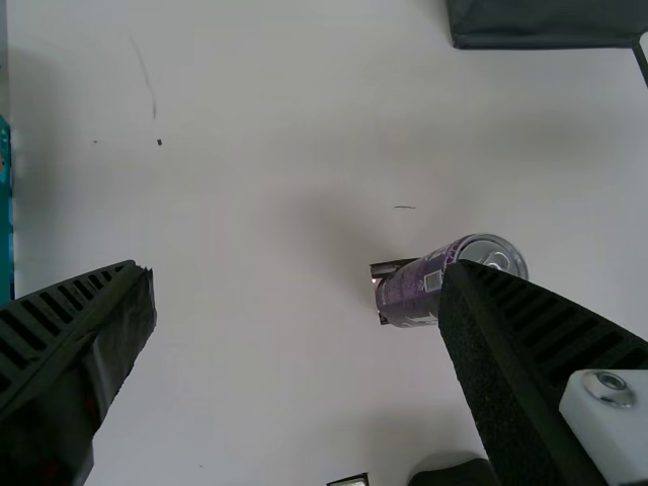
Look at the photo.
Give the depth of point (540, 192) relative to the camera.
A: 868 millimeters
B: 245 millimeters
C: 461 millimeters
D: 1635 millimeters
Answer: C: 461 millimeters
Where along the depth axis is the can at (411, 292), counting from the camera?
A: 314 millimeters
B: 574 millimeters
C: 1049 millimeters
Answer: A: 314 millimeters
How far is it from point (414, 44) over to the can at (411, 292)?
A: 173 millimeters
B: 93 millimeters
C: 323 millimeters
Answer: C: 323 millimeters
